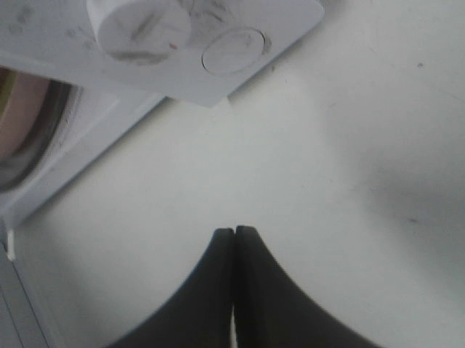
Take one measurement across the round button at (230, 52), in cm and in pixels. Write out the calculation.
Physical size ≈ 3.6 cm
Edges: (203, 66), (263, 36)
Size in pixels = √((263 - 203)² + (66 - 36)²) = 67 px
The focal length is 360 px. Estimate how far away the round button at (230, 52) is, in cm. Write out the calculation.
Depth = focal length × physical size / size in pixels = 360 × 3.6 / 67 = 19.3 cm
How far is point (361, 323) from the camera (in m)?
0.187
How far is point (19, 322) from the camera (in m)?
0.384
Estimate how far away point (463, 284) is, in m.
0.162
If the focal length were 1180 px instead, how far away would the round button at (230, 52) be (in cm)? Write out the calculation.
Depth = focal length × physical size / size in pixels = 1180 × 3.6 / 67 = 63.4 cm
